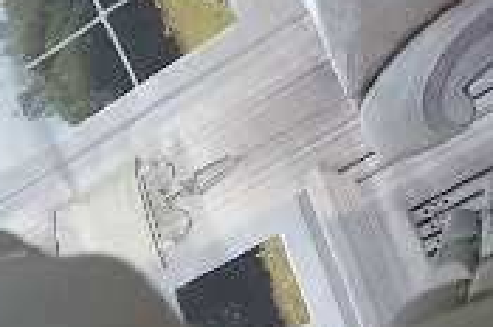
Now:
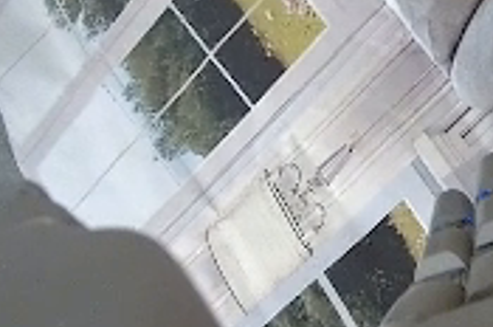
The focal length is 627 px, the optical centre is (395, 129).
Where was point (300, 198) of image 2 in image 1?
[166, 201]
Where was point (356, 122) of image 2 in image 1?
[247, 134]
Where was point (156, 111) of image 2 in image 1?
[28, 60]
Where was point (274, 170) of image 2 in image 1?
[146, 162]
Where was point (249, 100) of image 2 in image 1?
[135, 76]
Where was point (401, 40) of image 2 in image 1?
[315, 58]
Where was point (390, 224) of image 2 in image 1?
[258, 256]
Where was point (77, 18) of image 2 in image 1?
out of view
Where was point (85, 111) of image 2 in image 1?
out of view
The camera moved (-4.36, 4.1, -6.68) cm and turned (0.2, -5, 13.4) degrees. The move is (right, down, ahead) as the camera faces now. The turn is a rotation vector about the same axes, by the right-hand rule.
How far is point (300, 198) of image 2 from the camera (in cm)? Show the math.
In image 1: (166, 201)
Lens distortion: small, but non-square pixels can throw off triangulation
Estimated depth ≈ 70.8 cm
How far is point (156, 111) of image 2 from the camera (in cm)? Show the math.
In image 1: (28, 60)
Lens distortion: small, but non-square pixels can throw off triangulation
Estimated depth ≈ 75.9 cm
